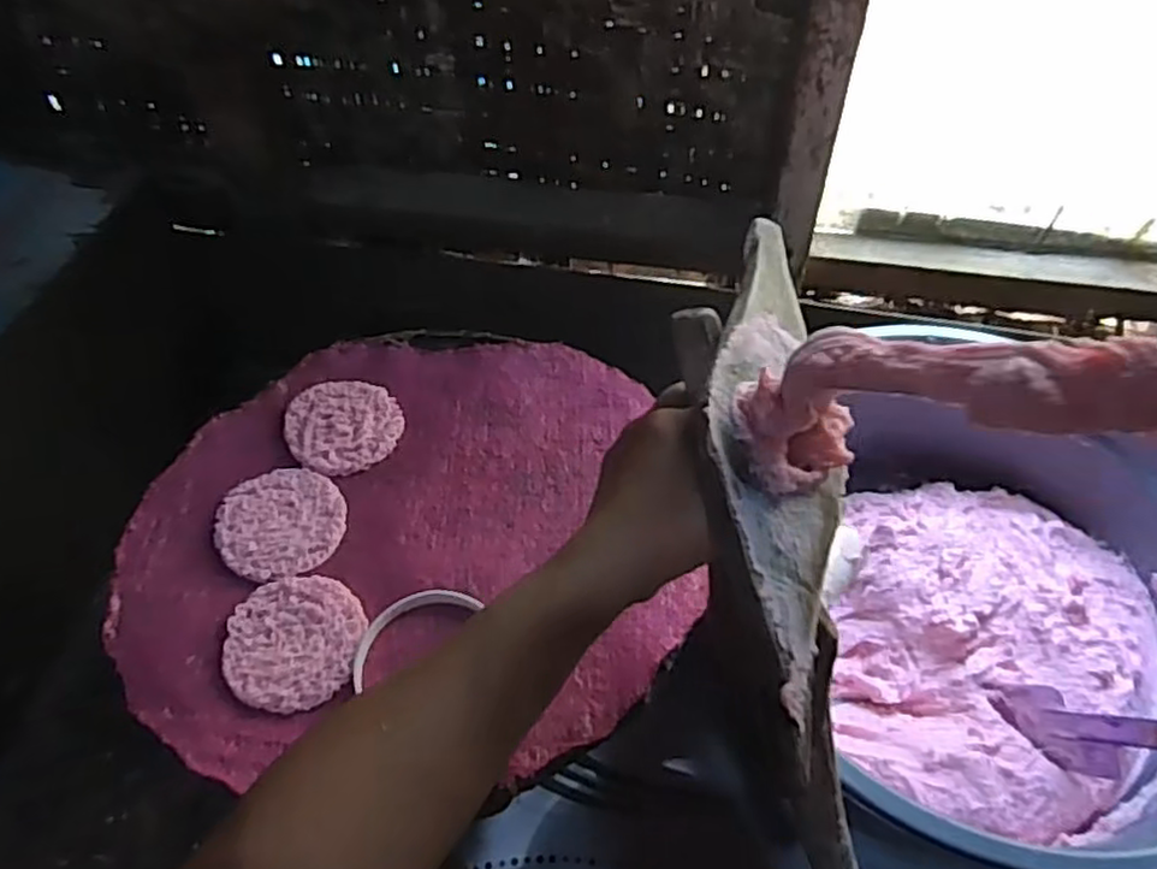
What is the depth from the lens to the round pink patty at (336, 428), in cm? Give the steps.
Edge pixels: (282, 428), (405, 428)
True span across the line of sight ≈ 8.6 cm
Span in the image = 405 - 282 = 123 px
Focal length ≈ 800 px
Depth = focal length × true span / span in the image = 800 × 8.6 / 123 = 55.9 cm
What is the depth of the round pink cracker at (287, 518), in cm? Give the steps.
Edge pixels: (213, 525), (346, 525)
True span across the line of sight ≈ 8.6 cm
Span in the image = 346 - 213 = 133 px
Depth = focal length × true span / span in the image = 800 × 8.6 / 133 = 51.7 cm
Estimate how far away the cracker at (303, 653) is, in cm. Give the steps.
Edge pixels: (226, 626), (368, 626)
True span across the line of sight ≈ 8.3 cm
Span in the image = 368 - 226 = 142 px
Depth = focal length × true span / span in the image = 800 × 8.3 / 142 = 46.8 cm
